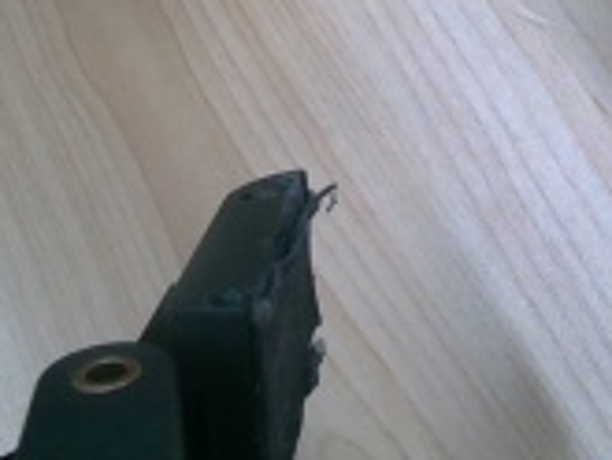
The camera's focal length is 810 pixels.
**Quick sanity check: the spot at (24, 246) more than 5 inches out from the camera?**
Yes.

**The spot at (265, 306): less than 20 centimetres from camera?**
Yes.

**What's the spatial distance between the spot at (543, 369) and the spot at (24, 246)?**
11.0 centimetres.

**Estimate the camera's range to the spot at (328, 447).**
15.3 centimetres.

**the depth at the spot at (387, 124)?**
17.1 centimetres.

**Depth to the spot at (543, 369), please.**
14.9 centimetres.

